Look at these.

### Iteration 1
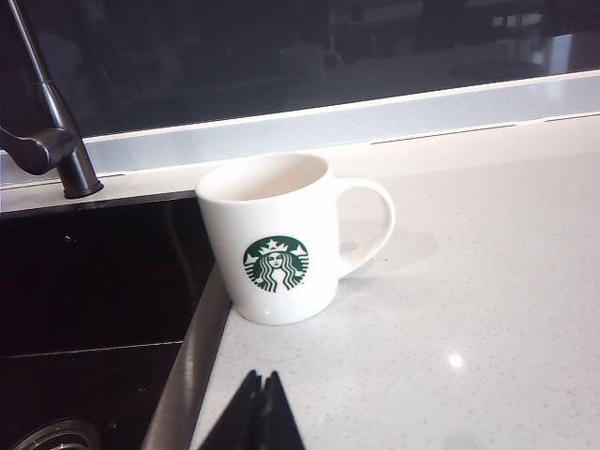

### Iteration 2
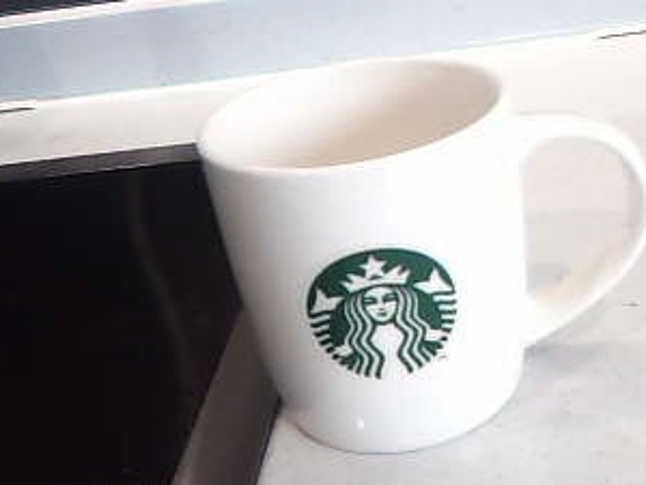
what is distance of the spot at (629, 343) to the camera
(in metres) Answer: About 0.298 metres.
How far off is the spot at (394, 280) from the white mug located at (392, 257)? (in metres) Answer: About 0.007 metres.
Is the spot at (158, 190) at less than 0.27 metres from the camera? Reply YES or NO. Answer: NO.
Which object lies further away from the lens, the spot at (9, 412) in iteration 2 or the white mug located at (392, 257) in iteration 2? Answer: The spot at (9, 412) in iteration 2.
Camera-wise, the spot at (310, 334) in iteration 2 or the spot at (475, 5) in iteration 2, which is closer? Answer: The spot at (310, 334) in iteration 2.
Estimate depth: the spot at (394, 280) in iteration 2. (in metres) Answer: About 0.249 metres.
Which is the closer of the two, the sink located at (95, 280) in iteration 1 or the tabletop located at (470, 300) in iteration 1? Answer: The tabletop.
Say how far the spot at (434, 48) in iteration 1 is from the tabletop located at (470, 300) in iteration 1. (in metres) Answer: About 0.399 metres.
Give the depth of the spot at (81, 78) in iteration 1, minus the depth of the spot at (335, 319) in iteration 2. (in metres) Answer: 0.325 metres.
